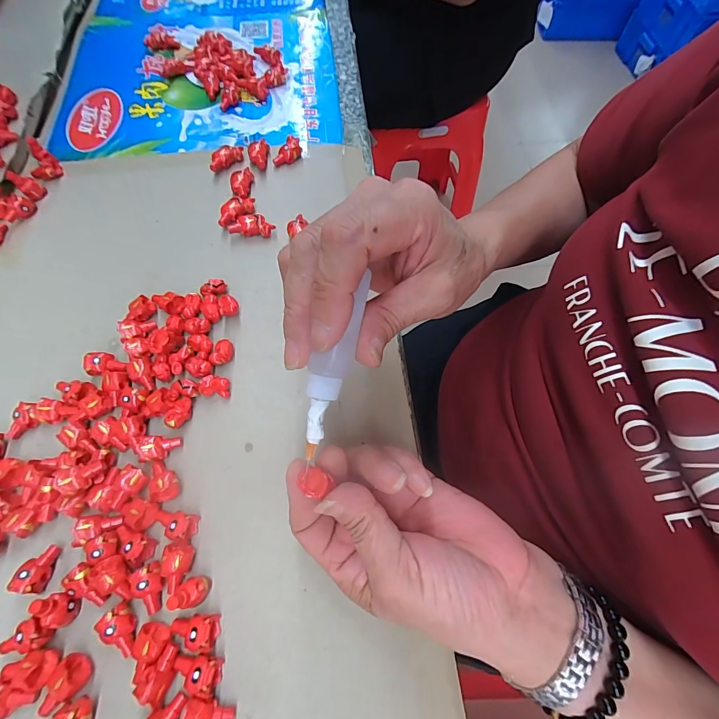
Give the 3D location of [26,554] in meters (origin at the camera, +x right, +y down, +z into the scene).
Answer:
(-0.200, 0.117, 0.220)

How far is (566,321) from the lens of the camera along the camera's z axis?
0.700 ft

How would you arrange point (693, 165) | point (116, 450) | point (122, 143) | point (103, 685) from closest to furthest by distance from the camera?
1. point (693, 165)
2. point (103, 685)
3. point (116, 450)
4. point (122, 143)

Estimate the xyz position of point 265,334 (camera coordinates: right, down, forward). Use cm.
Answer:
(-7.2, -1.9, 28.0)

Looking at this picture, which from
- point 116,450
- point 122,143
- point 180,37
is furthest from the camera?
point 180,37

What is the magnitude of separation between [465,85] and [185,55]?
0.574 metres

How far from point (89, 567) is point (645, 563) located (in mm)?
293

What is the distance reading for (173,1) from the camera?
46.7 cm

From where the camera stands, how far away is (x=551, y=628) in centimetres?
17.4

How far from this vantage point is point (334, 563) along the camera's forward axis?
19.1 cm

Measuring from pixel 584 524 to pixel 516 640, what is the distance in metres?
0.080

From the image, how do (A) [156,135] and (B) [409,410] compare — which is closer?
(B) [409,410]

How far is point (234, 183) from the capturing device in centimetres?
32.7

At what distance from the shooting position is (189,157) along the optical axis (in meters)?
0.356

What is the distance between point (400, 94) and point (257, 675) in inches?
35.14

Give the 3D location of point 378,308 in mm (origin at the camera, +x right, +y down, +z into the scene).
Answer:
(9, -24, 169)

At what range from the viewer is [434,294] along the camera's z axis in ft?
0.558

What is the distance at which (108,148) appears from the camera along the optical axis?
0.361 metres

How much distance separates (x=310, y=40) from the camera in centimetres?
43.5

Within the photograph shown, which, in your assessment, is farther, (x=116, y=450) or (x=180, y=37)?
(x=180, y=37)

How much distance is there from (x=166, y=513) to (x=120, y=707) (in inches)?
3.63

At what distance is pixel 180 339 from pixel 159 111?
11.08 inches

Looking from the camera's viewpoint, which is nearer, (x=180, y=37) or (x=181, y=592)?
(x=181, y=592)
